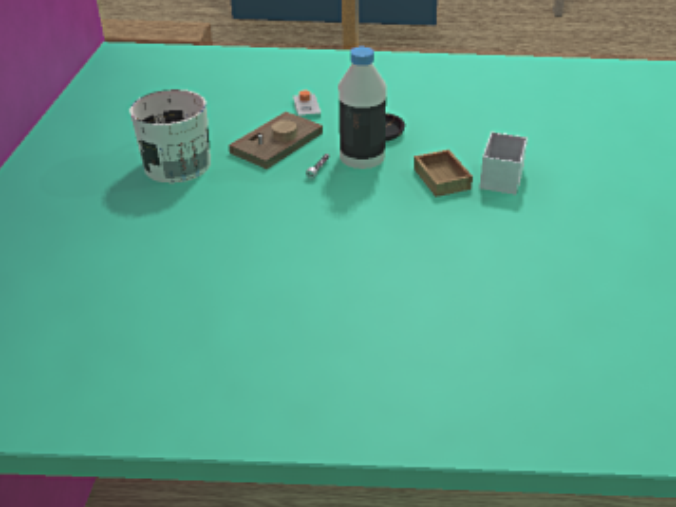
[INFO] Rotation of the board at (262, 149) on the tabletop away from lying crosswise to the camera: 52 degrees
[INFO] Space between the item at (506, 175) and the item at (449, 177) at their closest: 1.1 cm
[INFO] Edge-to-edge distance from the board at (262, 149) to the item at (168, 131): 2.7 cm
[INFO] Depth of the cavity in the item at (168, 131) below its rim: 8.9 cm
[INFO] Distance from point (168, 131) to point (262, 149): 14.2 cm
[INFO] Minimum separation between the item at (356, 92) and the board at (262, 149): 5.3 cm
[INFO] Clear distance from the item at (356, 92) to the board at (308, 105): 9.5 cm
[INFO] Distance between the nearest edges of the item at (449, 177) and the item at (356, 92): 4.6 cm
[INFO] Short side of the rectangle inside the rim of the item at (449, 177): 4.5 cm
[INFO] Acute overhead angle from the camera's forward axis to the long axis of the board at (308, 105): 9 degrees
